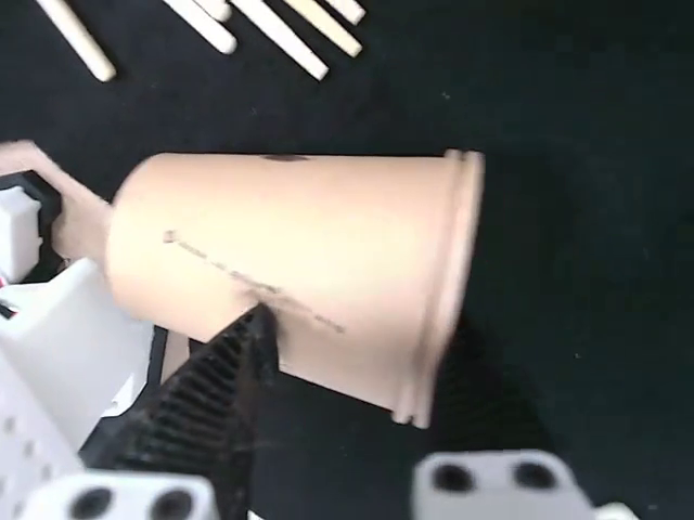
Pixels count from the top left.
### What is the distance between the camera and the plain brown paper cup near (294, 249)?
roughly 0.127 meters

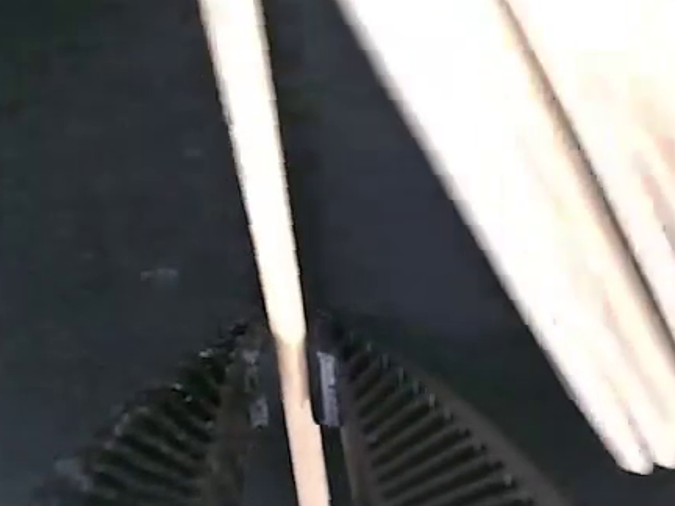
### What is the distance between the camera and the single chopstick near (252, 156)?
roughly 0.107 meters

